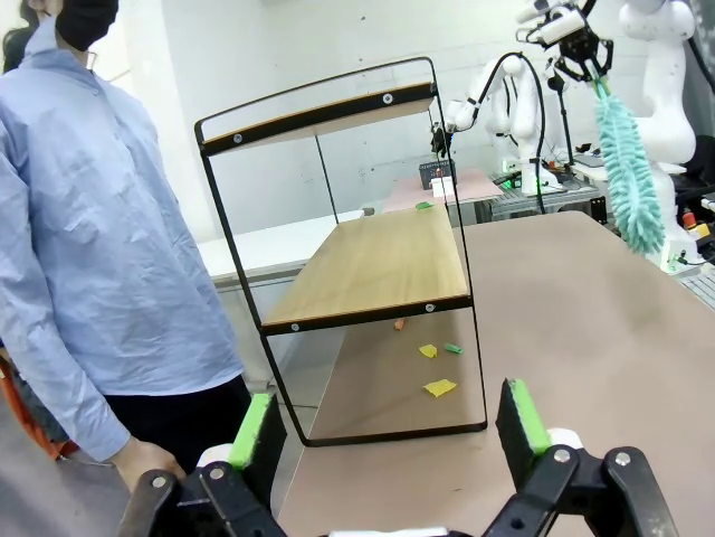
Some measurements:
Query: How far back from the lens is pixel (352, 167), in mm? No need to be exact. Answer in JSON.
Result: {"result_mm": 3661}
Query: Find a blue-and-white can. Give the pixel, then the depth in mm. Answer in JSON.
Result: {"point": null, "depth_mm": null}
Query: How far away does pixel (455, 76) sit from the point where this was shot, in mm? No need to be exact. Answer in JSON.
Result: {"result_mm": 3193}
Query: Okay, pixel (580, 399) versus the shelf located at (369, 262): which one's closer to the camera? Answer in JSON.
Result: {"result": "pixel (580, 399)"}
